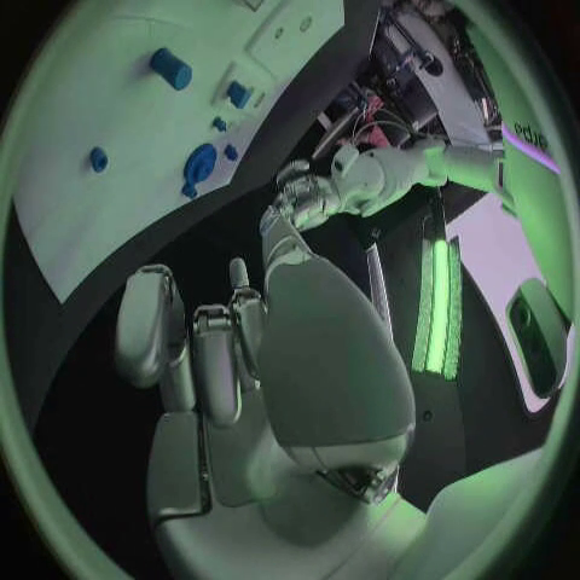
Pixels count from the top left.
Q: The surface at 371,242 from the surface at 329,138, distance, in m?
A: 2.099 m
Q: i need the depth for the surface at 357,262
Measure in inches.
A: 87.8 in
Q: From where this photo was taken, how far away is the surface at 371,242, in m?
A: 2.888 m
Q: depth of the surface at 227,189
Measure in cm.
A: 40.7 cm
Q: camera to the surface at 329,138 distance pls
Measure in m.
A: 1.263 m
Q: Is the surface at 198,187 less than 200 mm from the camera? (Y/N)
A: N
